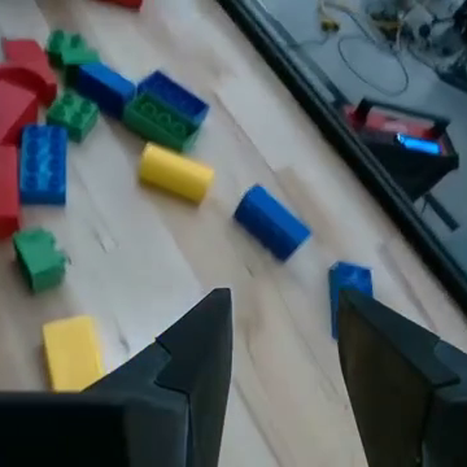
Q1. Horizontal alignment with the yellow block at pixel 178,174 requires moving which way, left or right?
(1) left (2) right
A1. 1

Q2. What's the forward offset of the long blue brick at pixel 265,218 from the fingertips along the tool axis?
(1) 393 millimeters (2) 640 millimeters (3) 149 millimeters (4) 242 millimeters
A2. 4

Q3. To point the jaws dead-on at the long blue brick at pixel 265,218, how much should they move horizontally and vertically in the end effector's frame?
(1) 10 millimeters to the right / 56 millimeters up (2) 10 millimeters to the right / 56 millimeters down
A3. 2

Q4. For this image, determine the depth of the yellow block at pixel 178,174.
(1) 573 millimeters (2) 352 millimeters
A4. 2

